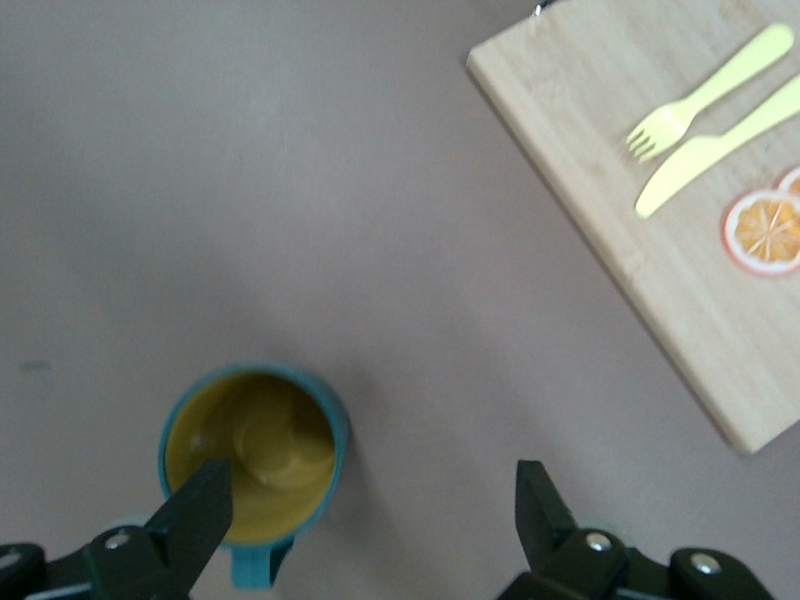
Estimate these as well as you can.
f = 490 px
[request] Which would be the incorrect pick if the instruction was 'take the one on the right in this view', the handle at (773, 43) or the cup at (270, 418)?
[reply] The cup.
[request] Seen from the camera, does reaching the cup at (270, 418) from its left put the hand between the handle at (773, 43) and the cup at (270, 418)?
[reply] No.
